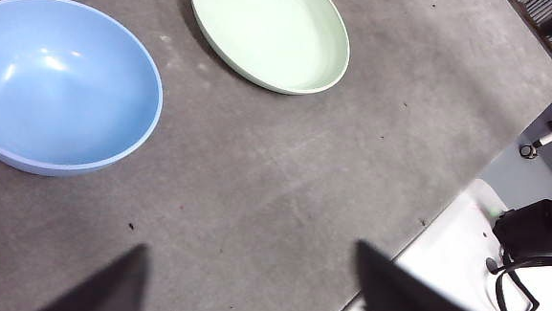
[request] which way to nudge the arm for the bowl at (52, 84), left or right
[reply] left
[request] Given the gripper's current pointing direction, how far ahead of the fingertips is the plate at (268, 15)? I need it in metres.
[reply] around 0.418 m
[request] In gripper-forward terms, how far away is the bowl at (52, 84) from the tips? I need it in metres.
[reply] around 0.223 m
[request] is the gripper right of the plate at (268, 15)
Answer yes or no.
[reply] no
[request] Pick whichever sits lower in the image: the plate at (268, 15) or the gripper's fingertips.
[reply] the gripper's fingertips
